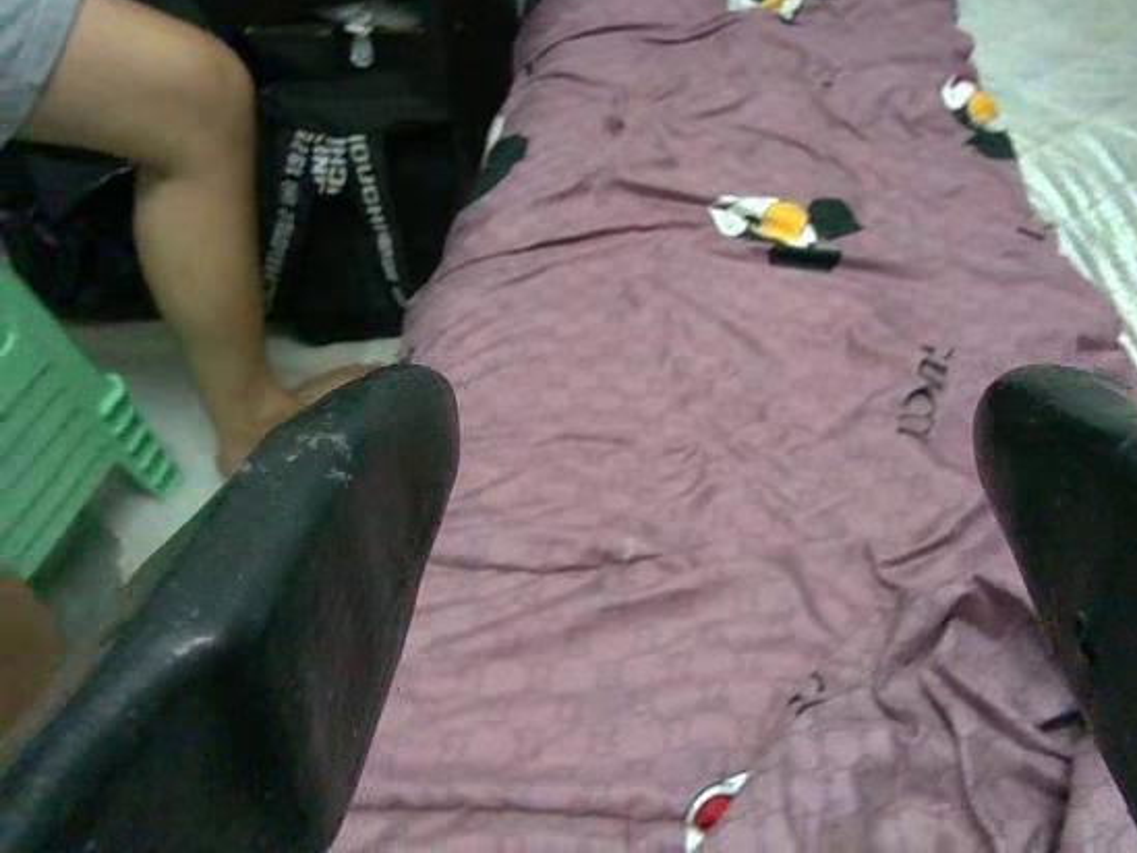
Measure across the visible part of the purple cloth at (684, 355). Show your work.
Physical span ~ 49.5 cm
Edges: (415, 355), (1119, 355)
Span in the image = 1119 - 415 = 704 px
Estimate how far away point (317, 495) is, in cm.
6.6
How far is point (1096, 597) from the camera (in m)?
0.077
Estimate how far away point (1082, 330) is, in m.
0.597
